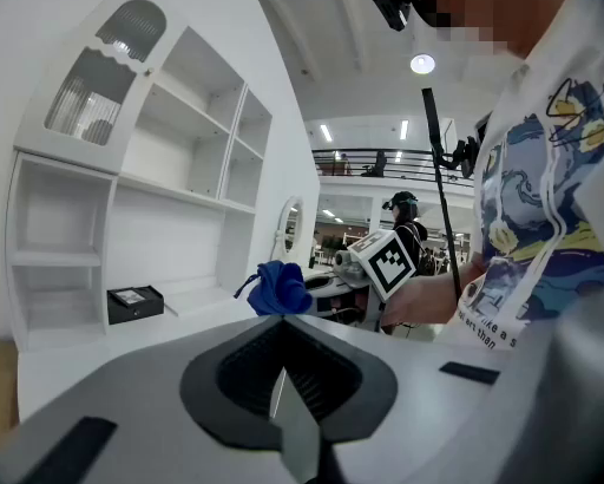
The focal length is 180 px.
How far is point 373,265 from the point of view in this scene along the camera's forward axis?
212 millimetres

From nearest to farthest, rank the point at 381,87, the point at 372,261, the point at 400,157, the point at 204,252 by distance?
the point at 372,261 < the point at 204,252 < the point at 381,87 < the point at 400,157

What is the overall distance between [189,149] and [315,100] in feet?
16.981

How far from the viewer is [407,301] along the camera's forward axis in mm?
235

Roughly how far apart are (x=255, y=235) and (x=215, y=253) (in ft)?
0.928

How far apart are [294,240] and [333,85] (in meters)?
4.822

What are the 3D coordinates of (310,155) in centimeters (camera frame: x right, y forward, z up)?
(14.3, 238.0, 124.0)

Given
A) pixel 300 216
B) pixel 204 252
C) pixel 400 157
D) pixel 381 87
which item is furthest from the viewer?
pixel 400 157

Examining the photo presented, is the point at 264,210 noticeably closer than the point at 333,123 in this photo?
Yes

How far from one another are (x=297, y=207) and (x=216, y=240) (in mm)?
1197

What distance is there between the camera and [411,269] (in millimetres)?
225

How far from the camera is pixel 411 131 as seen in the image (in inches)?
166.86

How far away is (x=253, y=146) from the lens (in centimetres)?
95.7

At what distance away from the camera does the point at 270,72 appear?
48.20 inches

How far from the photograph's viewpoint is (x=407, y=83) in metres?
3.282

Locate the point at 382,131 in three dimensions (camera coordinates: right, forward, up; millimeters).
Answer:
(2485, 4572, 3240)

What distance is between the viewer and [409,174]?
14.562ft

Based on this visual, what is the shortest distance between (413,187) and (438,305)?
4.788m

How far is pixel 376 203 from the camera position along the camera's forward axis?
435.5cm

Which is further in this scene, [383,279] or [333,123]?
[333,123]

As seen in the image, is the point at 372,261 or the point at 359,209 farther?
the point at 359,209

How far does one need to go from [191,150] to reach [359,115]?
5212mm

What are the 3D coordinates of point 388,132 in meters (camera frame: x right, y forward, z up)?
(2.652, 4.533, 3.188)
